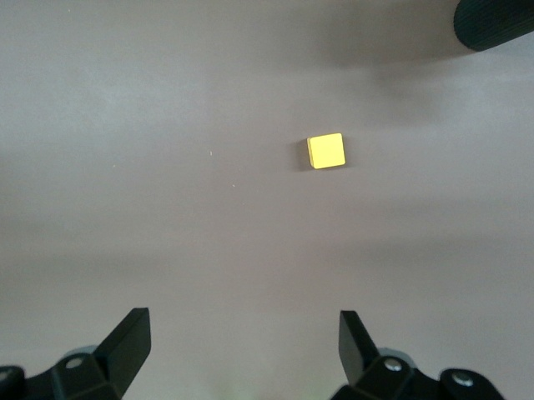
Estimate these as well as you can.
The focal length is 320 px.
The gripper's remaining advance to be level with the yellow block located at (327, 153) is 35.7cm.
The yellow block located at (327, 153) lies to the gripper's right.
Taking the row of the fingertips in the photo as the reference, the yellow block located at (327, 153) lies above it.
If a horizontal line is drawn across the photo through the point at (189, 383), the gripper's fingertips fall above it.
